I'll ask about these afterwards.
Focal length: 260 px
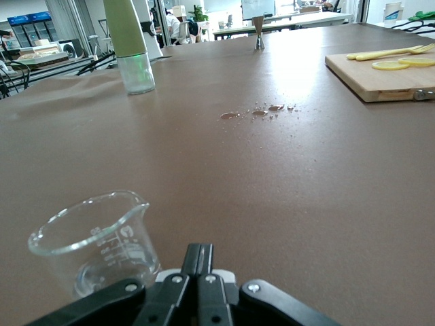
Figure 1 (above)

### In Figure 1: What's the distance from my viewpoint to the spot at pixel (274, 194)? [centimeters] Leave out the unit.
21.7

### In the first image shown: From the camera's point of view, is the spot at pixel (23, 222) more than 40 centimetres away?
no

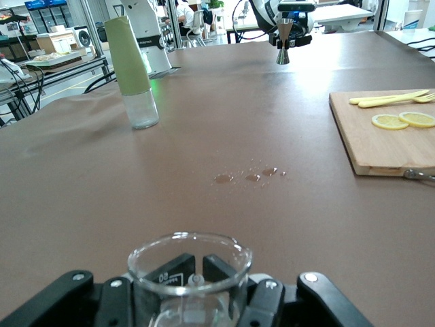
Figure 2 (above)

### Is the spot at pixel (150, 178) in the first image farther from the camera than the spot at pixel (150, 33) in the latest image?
no

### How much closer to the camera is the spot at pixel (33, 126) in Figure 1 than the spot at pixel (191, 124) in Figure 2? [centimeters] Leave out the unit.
13.3

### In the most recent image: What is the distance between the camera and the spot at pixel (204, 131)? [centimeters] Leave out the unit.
57.2

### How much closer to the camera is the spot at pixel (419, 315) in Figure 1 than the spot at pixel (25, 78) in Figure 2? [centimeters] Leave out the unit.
129.3

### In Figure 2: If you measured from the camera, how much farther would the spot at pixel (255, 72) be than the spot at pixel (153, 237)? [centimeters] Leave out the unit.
63.4

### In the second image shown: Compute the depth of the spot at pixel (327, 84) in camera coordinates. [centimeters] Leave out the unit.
75.3

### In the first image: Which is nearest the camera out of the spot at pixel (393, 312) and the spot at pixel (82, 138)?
spot at pixel (393, 312)

